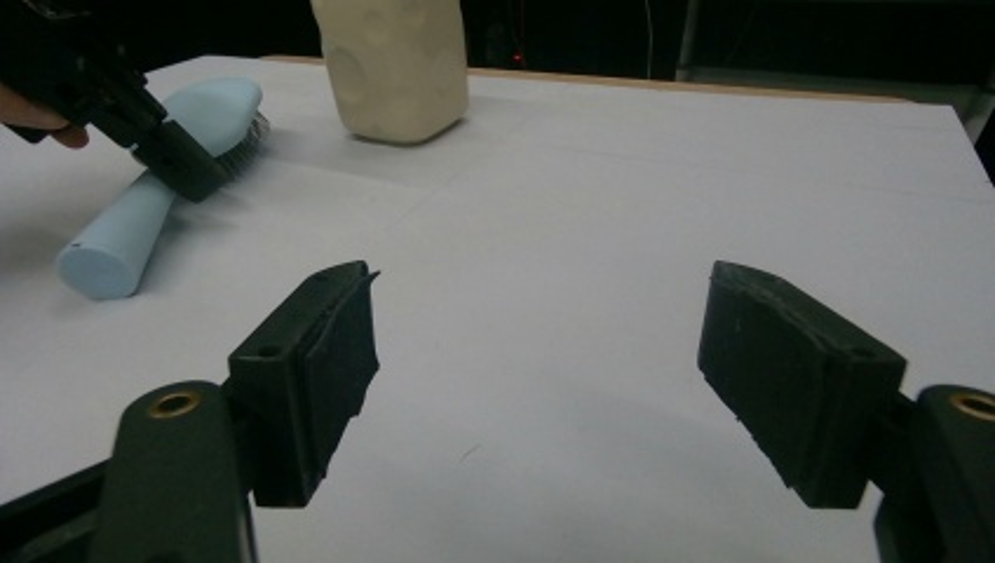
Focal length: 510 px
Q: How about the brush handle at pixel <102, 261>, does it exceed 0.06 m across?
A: no
